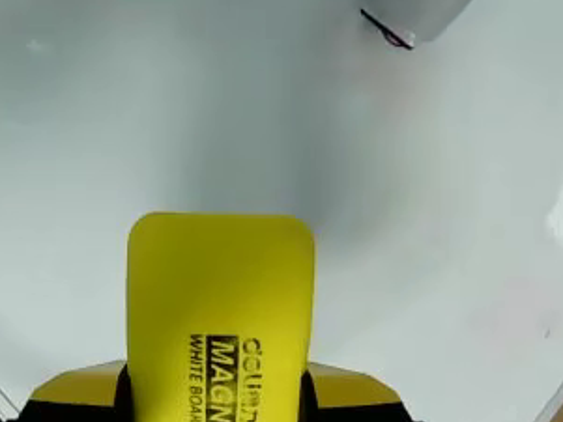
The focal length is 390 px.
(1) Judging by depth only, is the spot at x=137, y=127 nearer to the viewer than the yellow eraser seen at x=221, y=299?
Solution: no
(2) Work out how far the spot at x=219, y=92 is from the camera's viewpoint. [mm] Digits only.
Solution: 198
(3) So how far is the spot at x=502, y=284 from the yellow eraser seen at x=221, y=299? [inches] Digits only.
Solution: 7.4
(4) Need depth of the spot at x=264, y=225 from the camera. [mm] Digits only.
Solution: 98
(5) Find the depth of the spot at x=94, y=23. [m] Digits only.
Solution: 0.194
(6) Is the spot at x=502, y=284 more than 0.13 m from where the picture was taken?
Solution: yes
